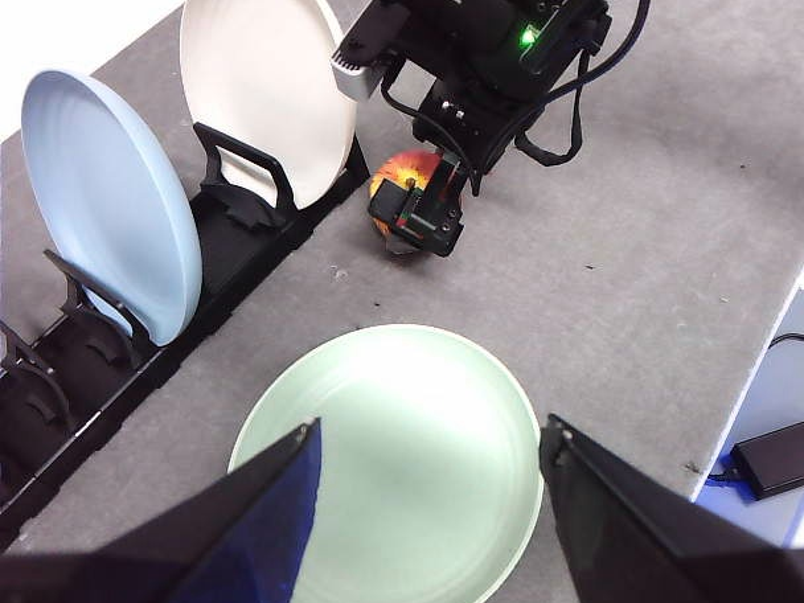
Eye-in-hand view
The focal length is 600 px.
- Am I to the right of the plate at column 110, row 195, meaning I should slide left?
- Yes
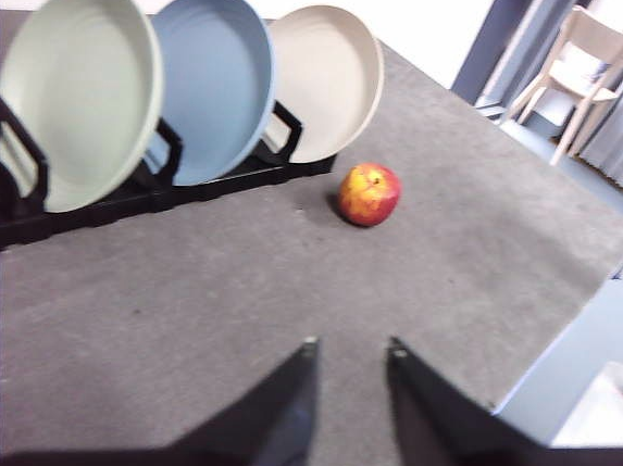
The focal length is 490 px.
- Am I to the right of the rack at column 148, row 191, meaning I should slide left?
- Yes
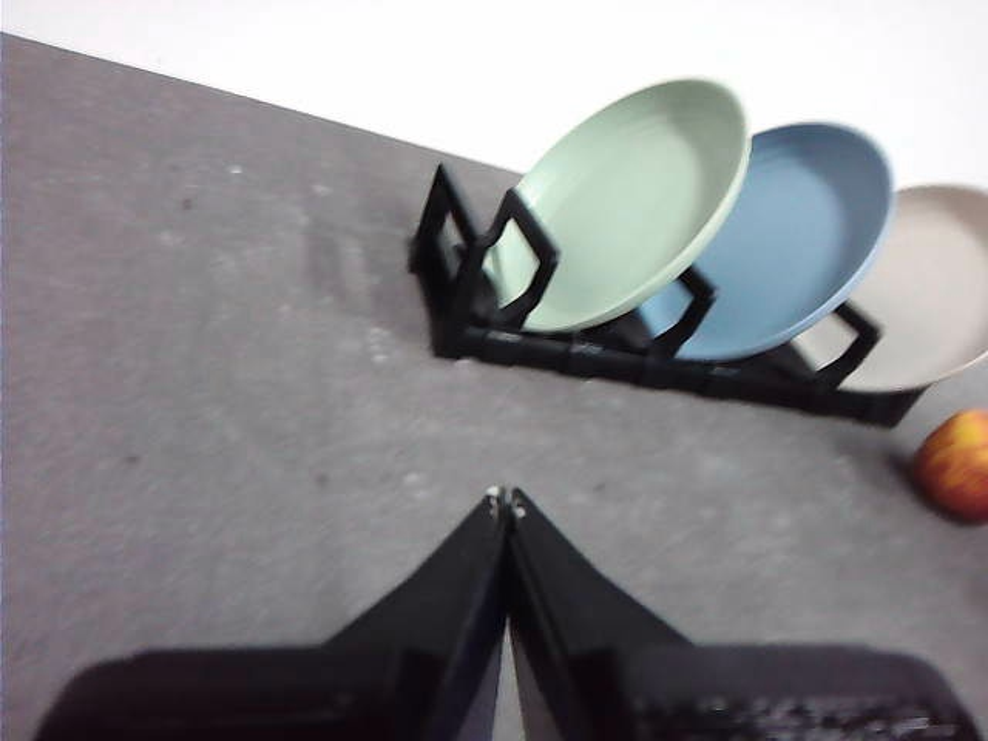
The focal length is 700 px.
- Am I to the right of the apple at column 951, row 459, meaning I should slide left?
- No
